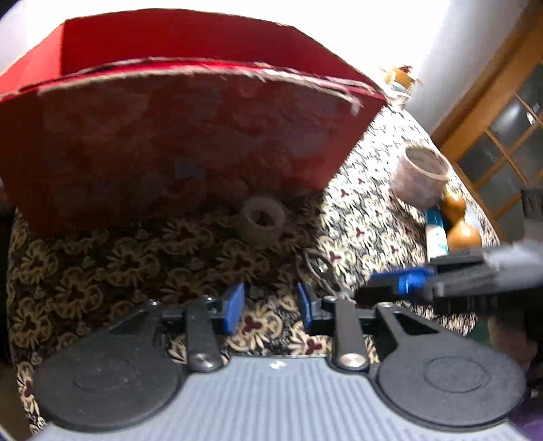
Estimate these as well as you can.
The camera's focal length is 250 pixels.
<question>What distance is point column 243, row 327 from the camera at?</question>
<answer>165 mm</answer>
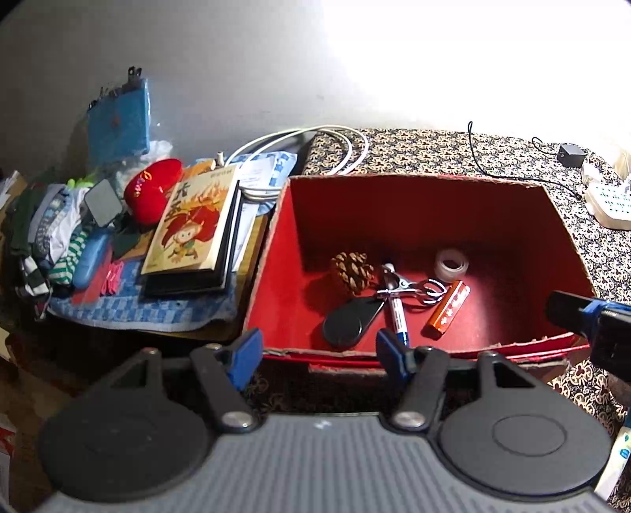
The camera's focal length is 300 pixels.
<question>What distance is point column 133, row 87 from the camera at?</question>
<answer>468 mm</answer>
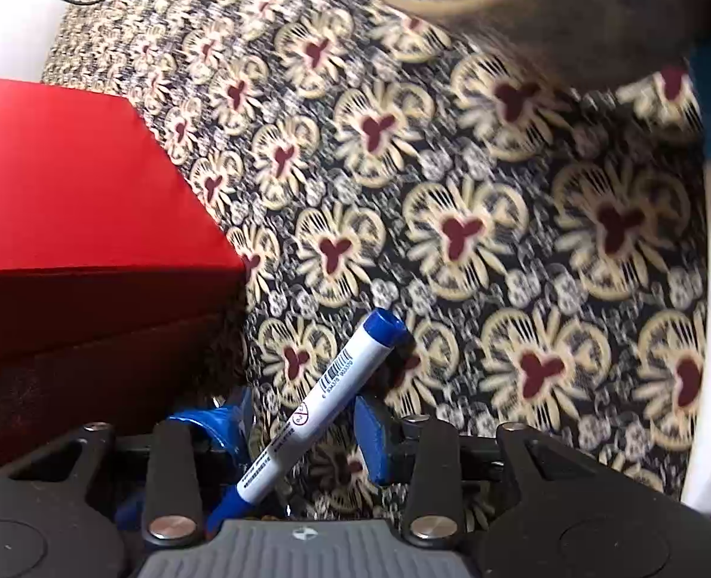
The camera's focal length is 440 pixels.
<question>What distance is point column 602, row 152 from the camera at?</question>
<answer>103 mm</answer>
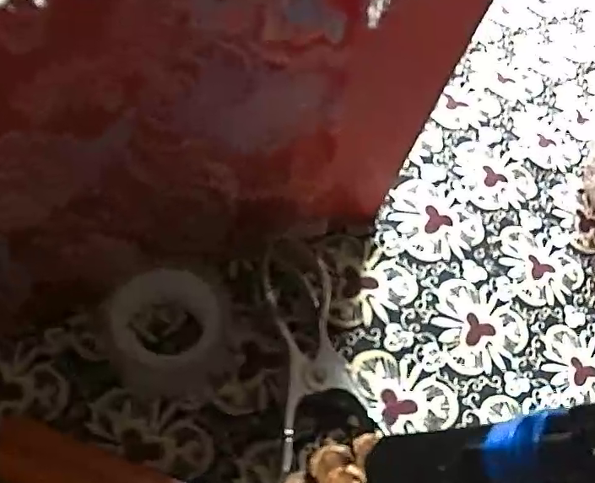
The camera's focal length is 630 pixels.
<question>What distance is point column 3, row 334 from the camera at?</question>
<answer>189 mm</answer>
